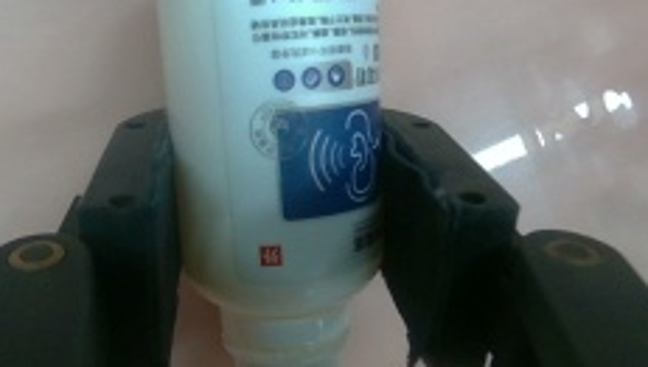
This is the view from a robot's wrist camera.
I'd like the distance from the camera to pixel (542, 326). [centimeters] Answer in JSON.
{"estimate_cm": 6.7}
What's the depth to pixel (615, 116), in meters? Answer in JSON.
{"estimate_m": 0.119}
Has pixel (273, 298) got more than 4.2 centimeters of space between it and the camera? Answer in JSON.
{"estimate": true}
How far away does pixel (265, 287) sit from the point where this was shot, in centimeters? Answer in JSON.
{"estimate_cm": 8.2}
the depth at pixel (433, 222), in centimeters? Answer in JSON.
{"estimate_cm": 7.7}
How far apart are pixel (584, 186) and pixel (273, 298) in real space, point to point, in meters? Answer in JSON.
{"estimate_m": 0.069}
